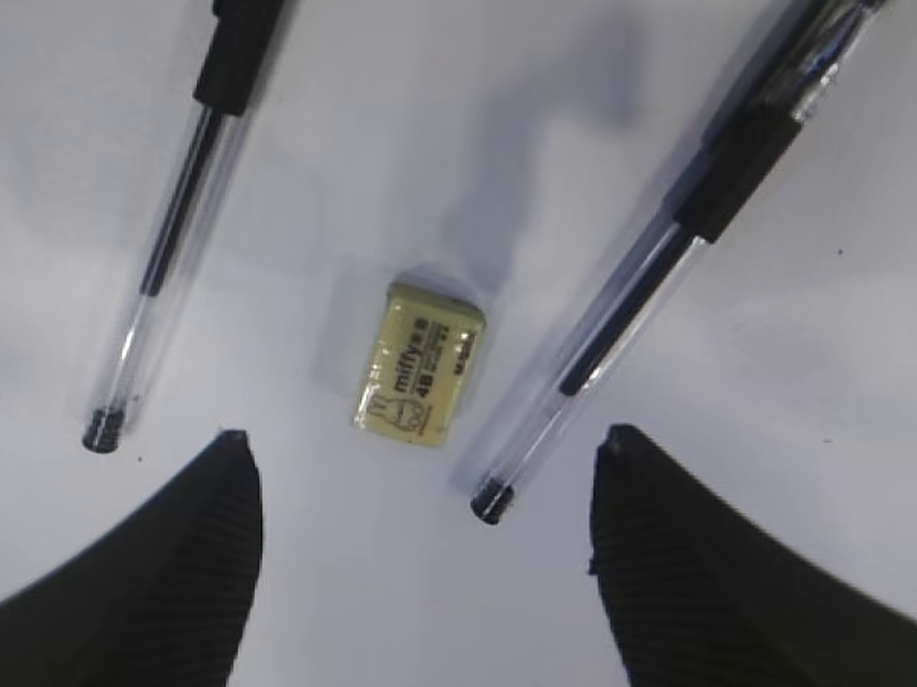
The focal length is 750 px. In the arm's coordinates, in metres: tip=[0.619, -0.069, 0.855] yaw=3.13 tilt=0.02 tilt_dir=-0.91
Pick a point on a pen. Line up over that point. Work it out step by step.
Pen: pixel (742, 153)
Going straight down, the gripper lands at: (423, 332)
Gap right in the image ≈ 0.066 m
Gap up in the image ≈ 0.037 m
Image right, in the arm's axes = (cos(yaw), sin(yaw)) = (cos(3.13), sin(3.13)) = (-1.000, 0.012)
Image up, in the arm's axes = (-sin(yaw), cos(yaw)) = (-0.012, -1.000)
Move = gap right × image right + gap up × image up = 0.066 × (-1.000, 0.012) + 0.037 × (-0.012, -1.000) = (-0.066, -0.036) m
Goal = tip + move = (0.619, -0.069) + (-0.066, -0.036) = (0.553, -0.105) m
Distance to move = √((-0.066)² + (-0.036)²) = 0.075 m
Lined up to begin with (within 0.02 m)? 0.075 ≥ 0.02, so no
